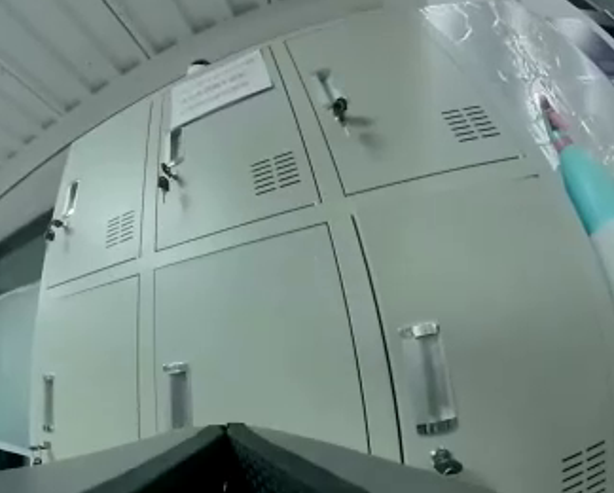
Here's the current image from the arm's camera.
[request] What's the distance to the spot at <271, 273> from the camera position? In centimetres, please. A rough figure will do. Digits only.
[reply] 35
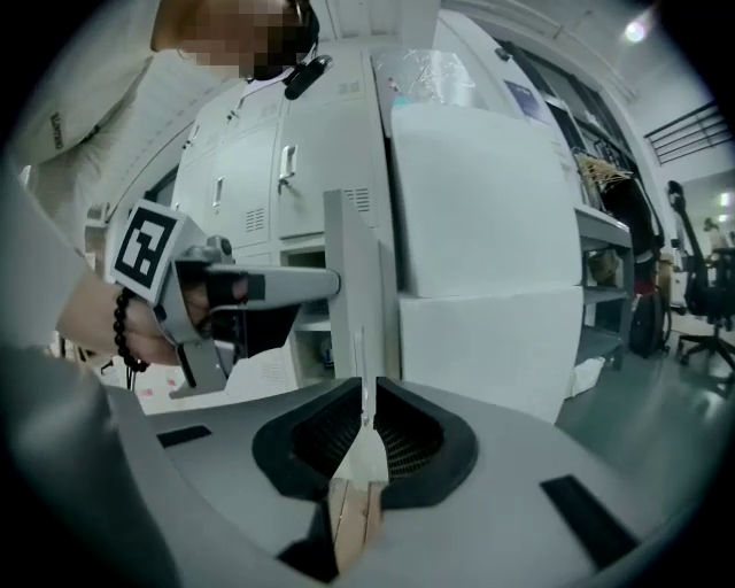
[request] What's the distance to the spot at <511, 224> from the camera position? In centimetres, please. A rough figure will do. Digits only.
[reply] 33
